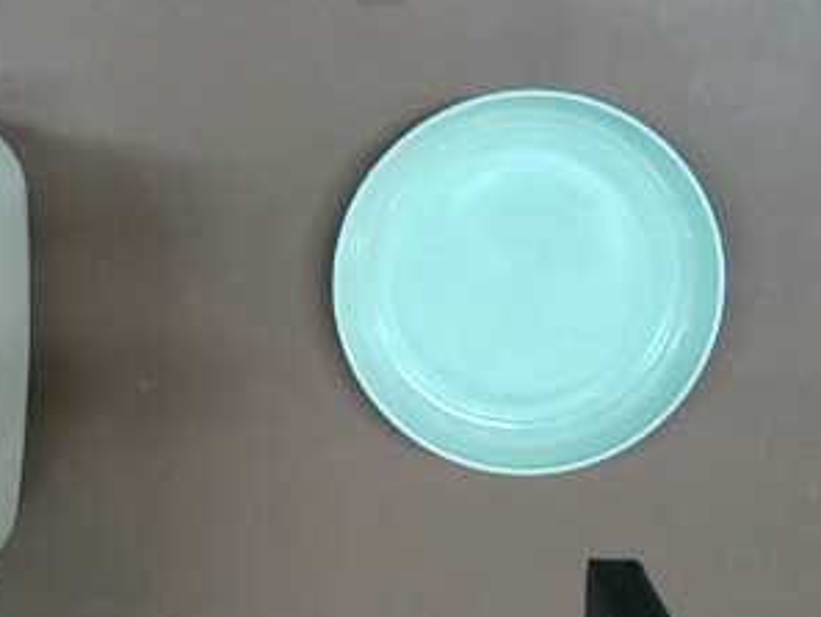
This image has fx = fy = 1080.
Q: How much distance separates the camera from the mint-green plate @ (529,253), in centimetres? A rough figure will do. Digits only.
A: 56
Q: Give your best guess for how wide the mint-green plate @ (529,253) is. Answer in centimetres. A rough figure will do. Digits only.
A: 20
